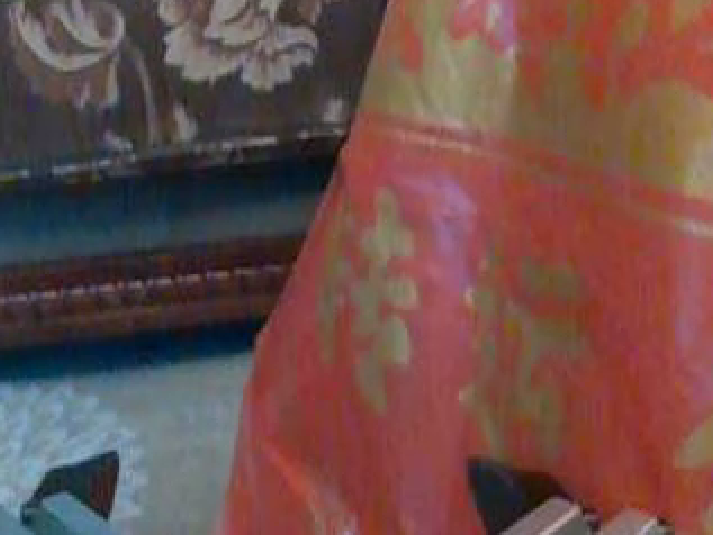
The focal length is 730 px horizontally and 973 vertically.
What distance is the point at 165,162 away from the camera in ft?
2.819

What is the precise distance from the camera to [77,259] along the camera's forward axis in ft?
3.124

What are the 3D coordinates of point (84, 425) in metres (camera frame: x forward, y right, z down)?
(0.955, -0.369, 0.162)

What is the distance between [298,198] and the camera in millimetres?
1006

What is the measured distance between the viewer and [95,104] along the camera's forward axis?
0.821 metres

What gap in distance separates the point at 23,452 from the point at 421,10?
2.786 feet

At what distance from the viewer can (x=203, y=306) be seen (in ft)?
3.265

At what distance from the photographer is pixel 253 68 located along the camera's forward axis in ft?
2.825

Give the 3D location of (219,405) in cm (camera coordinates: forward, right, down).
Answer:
(98.8, -18.9, 14.1)

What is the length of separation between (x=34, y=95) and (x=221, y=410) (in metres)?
0.393

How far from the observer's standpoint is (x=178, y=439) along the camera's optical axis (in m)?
0.935

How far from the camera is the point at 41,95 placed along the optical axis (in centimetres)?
80.6

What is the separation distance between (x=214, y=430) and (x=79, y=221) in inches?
10.86

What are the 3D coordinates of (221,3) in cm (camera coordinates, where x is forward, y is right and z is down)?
(84.7, -16.1, -23.5)

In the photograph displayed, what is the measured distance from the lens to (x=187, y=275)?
0.983 metres

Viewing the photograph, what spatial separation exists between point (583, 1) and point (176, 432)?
836 mm
